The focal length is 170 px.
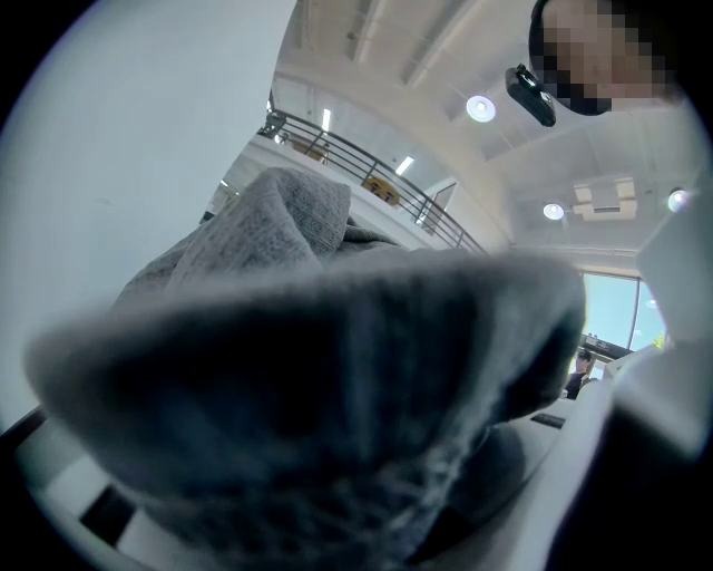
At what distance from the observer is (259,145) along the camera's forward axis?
2.353 meters

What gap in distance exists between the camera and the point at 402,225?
10.223 feet

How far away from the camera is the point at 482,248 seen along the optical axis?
3.942 meters

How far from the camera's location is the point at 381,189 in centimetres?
336.3

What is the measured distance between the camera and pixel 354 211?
295.6 centimetres

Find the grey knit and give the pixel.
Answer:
(333, 390)

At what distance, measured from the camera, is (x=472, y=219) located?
3.814 metres

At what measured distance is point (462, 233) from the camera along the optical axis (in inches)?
145.72

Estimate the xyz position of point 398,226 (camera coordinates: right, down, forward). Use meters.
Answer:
(0.848, -1.169, 3.142)

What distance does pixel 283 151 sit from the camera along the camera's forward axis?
2.449 meters

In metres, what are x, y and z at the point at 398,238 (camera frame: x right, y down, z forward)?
(0.850, -0.952, 3.184)
